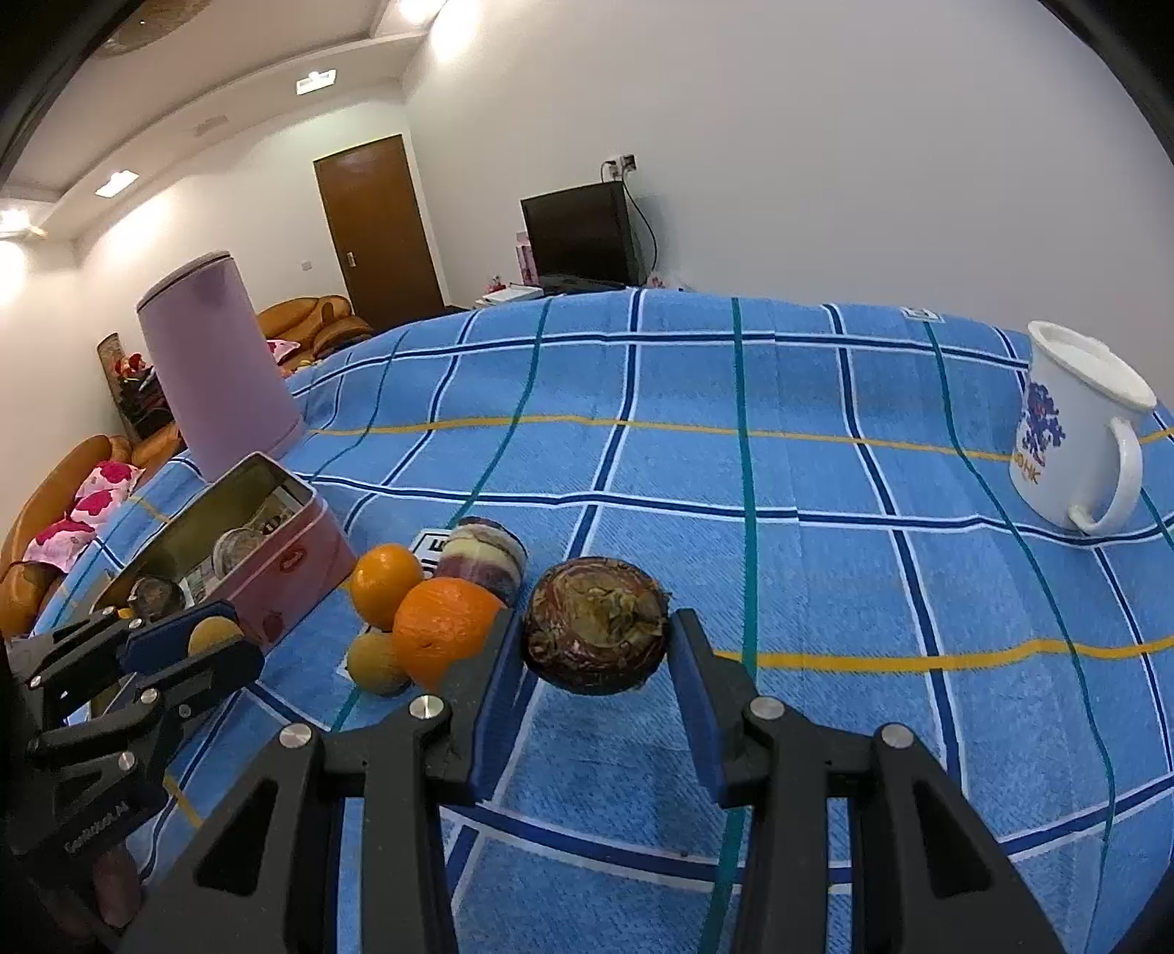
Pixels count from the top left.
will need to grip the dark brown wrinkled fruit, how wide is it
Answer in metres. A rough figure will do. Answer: roughly 0.04m
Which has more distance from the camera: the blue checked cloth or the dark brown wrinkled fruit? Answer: the blue checked cloth
